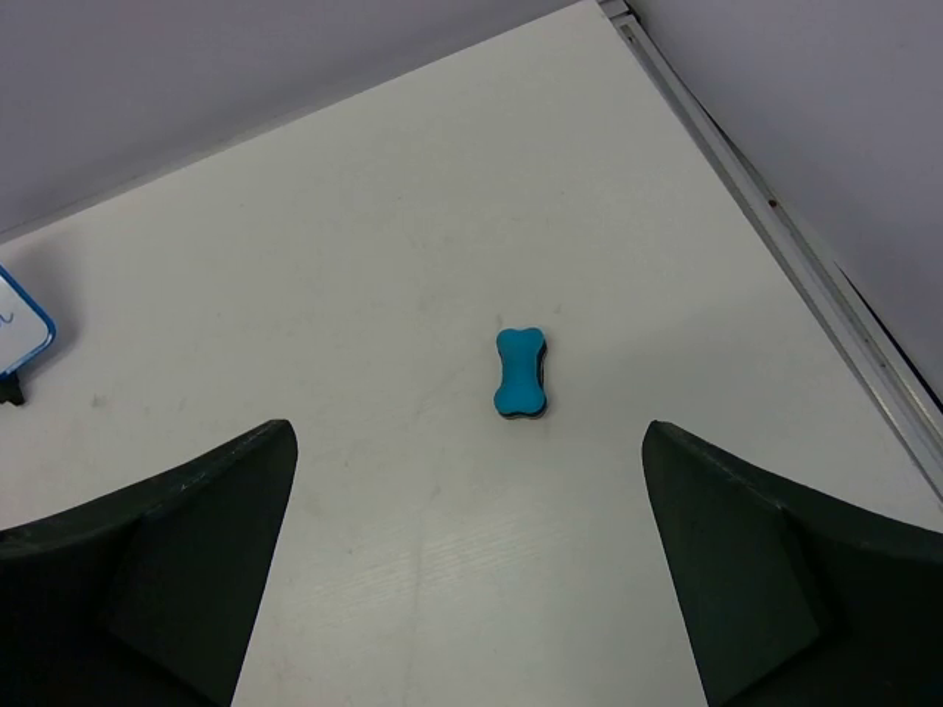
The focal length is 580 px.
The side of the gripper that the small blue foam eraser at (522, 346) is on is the right.
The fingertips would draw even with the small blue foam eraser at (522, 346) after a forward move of 21.7 centimeters.
